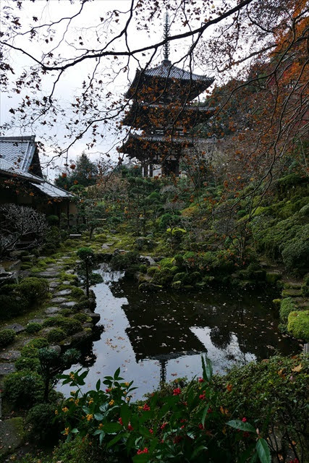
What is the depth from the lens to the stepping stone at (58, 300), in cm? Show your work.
Opposite edges: (51, 300), (67, 300)
Real span across the view ≈ 39.8 cm
Span in the image = 67 - 51 = 16 px
Focal length ≈ 290 px
Distance from the camera = focal length * real span / span in the image = 290 * 39.8 / 16 = 721.4 cm
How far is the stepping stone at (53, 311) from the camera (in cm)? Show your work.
Opposite edges: (44, 312), (60, 309)
Real span across the view ≈ 36.1 cm
Span in the image = sqrt((60 - 44)^2 + (312 - 309)^2) = 16 px
Distance from the camera = focal length * real span / span in the image = 290 * 36.1 / 16 = 654.3 cm
